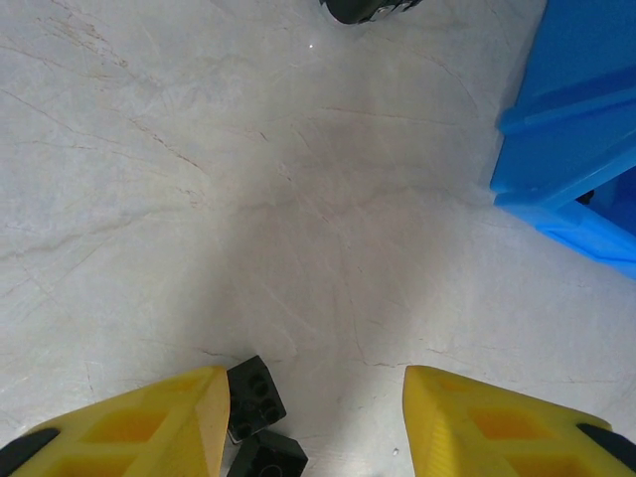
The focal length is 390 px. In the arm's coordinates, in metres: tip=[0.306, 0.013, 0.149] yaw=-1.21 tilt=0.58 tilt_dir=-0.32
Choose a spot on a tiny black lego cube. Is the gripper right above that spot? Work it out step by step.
Tiny black lego cube: pixel (256, 407)
Where the gripper would land: (221, 302)
Offset right in the picture ≈ 0.015 m
Offset up in the picture ≈ -0.055 m
Picture right, in the arm's axes = (cos(yaw), sin(yaw)) = (cos(-1.21), sin(-1.21)) = (0.353, -0.936)
Picture up, in the arm's axes = (-sin(yaw), cos(yaw)) = (0.936, 0.353)
Move = offset right × picture right + offset up × picture up = 0.015 × (0.353, -0.936) + (-0.055) × (0.936, 0.353) = (-0.046, -0.033) m
Goal = tip + move = (0.306, 0.013) + (-0.046, -0.033) = (0.260, -0.020) m
Distance to move = √((-0.046)² + (-0.033)²) = 0.057 m
Lined up (within 0.02 m)? 0.057 ≥ 0.02, so no
